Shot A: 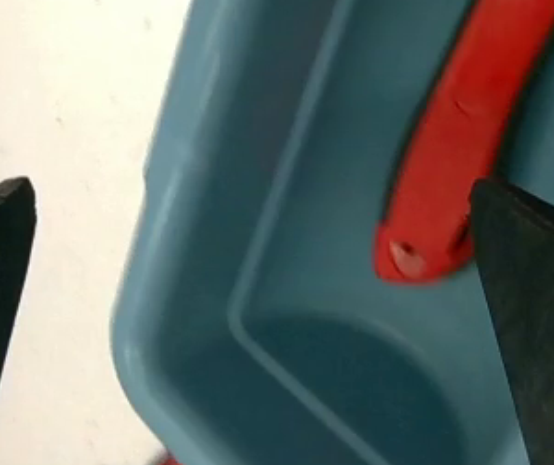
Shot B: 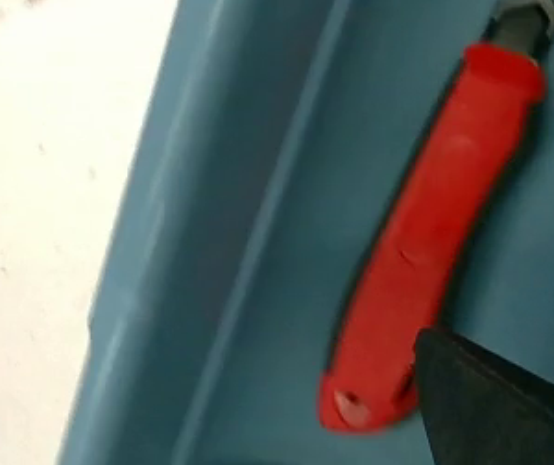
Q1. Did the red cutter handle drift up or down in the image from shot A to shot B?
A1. down

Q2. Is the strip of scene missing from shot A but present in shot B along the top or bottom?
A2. top

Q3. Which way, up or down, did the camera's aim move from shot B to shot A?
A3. down

